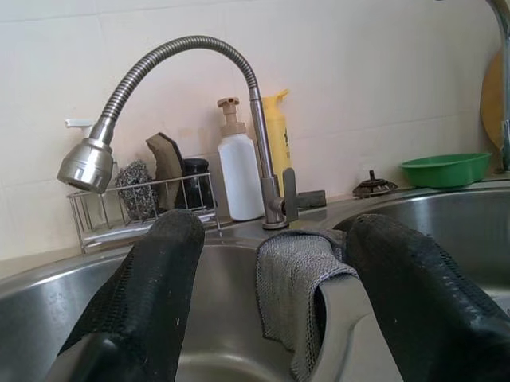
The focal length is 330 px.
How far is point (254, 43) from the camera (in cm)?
53.8
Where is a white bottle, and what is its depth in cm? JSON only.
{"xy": [236, 149], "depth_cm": 49.5}
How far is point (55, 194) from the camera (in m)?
0.509
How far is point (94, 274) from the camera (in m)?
0.430
